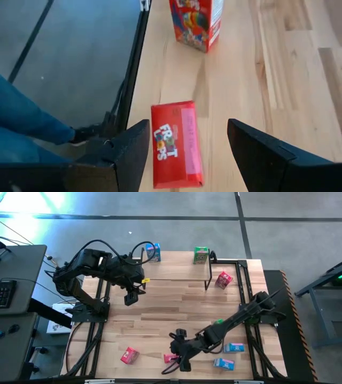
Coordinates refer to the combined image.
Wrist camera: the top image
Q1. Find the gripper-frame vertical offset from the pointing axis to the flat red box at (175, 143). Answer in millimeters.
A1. Down by 32 millimetres.

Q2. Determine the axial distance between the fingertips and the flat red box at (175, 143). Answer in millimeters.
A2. Around 25 millimetres.

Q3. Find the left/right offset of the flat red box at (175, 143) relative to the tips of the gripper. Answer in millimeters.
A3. Left by 9 millimetres.

